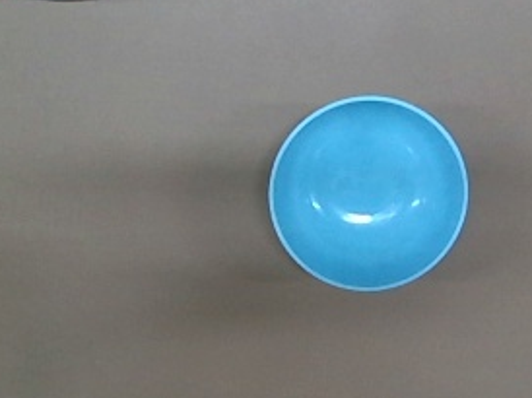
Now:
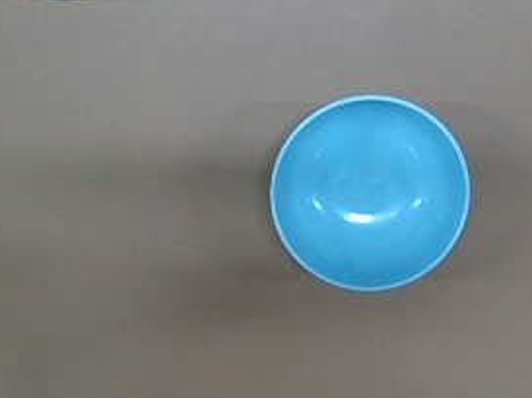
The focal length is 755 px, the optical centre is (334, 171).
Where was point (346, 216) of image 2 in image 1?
[345, 217]
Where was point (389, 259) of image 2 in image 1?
[388, 259]
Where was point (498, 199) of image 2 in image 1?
[496, 199]
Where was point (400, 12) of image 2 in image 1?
[399, 13]
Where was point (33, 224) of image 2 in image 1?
[33, 225]
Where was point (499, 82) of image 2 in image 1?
[498, 83]
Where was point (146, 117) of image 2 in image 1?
[145, 118]
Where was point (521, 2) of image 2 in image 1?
[519, 3]
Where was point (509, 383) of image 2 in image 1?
[508, 383]
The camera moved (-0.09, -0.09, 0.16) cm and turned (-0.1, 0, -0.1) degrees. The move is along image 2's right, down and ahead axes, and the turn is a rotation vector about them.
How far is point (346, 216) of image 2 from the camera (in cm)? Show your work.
In image 1: (345, 217)
Lens distortion: small
Without the rotation = (345, 217) rotated by (0.1, 0, 0.1) degrees = (345, 216)
Disparity in x = 345 − 346 = -1 px, too small to triangulate
Estimated depth ≈ 54.5 cm
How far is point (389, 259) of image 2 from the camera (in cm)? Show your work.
In image 1: (388, 259)
Lens distortion: small
Without the rotation = (388, 259) rotated by (0.1, 0, 0.1) degrees = (388, 258)
Disparity in x = 388 − 389 = -1 px, too small to triangulate
Estimated depth ≈ 53.5 cm
